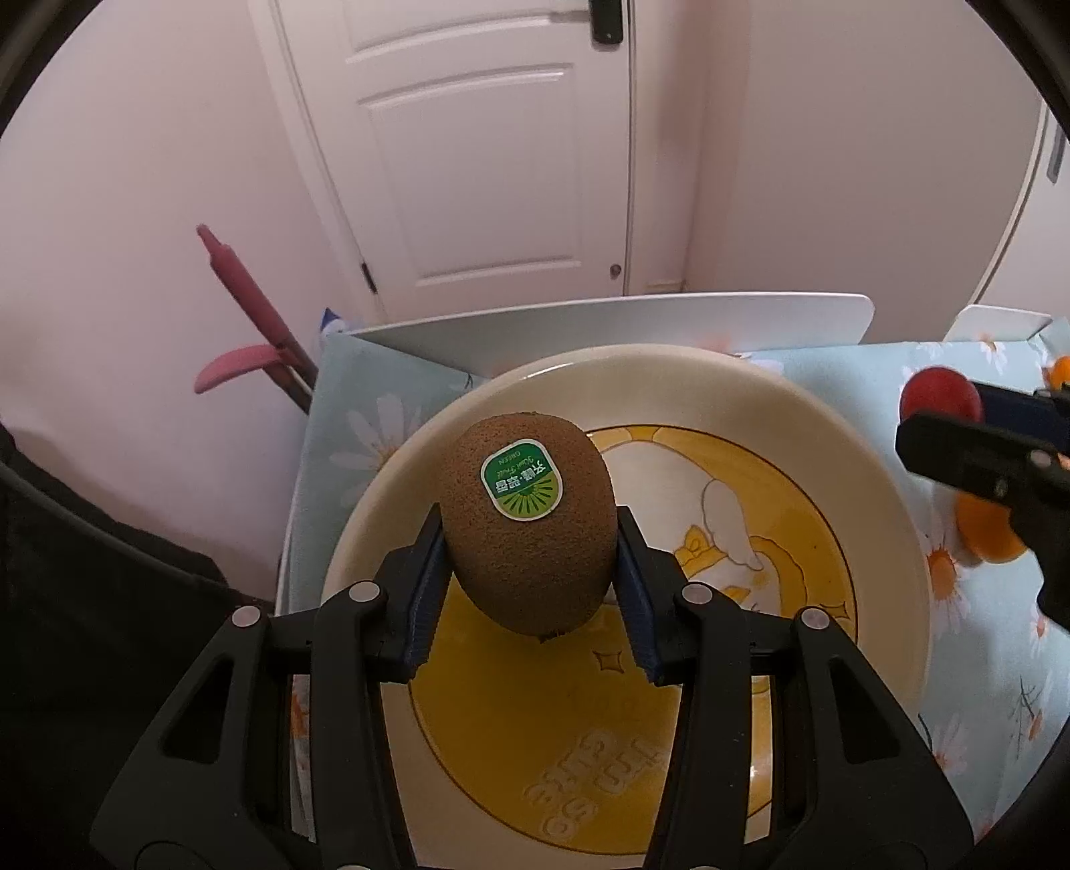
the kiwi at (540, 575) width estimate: 4.2 cm
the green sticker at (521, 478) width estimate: 1.7 cm
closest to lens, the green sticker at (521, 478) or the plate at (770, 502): the green sticker
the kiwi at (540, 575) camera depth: 8.7 cm
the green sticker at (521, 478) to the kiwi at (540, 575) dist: 2.3 cm
